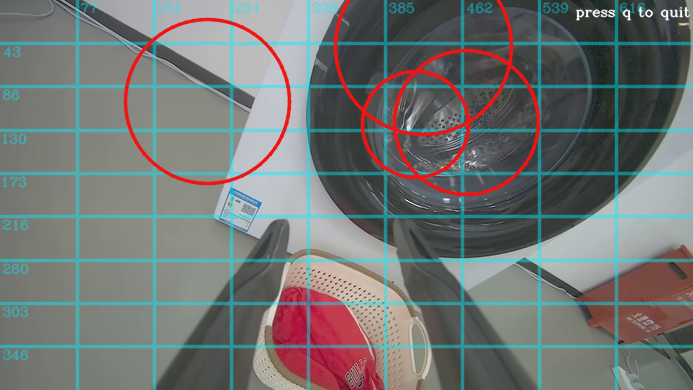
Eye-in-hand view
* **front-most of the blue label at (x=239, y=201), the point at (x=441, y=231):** the point at (x=441, y=231)
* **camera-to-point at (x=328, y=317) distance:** 50.6 cm
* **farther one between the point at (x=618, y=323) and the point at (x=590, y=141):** the point at (x=618, y=323)
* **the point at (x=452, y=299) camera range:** 6.6 cm
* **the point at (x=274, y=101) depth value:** 41.6 cm
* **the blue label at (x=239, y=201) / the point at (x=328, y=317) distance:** 29.5 cm
